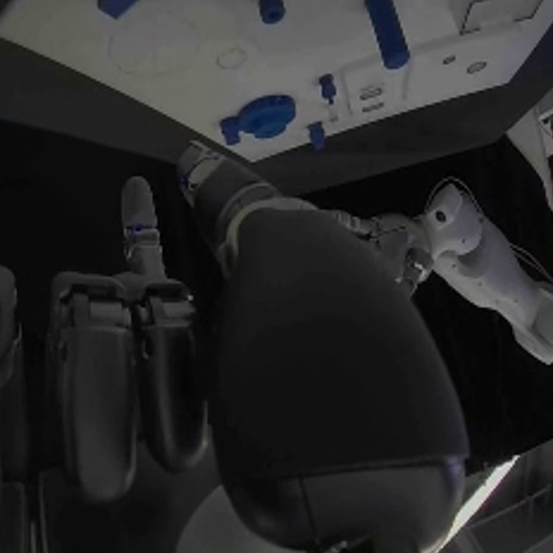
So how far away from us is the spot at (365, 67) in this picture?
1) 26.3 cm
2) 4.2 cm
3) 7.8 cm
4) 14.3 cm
1) 26.3 cm
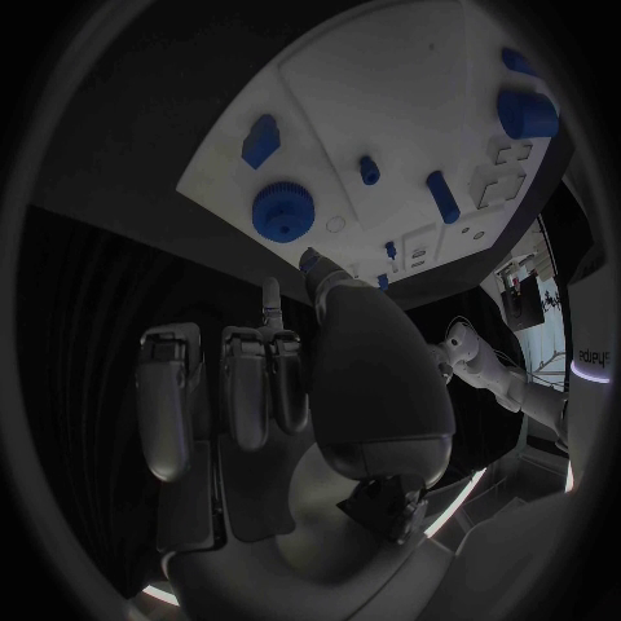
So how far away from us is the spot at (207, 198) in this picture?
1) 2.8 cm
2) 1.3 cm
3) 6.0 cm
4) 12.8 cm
4) 12.8 cm
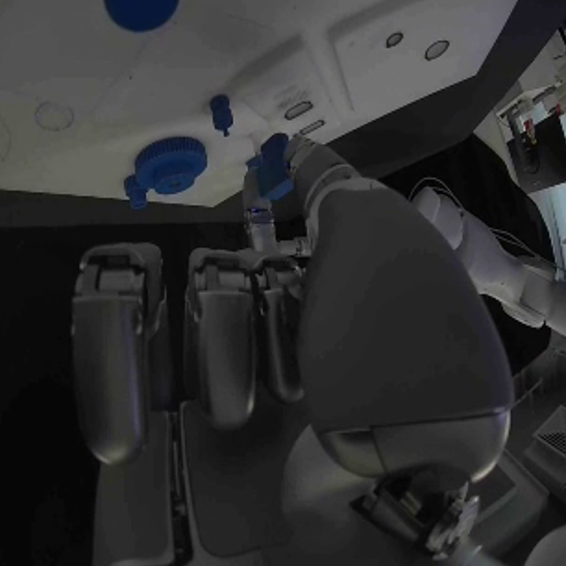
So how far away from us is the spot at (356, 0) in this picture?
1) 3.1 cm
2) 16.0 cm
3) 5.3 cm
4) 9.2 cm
4) 9.2 cm
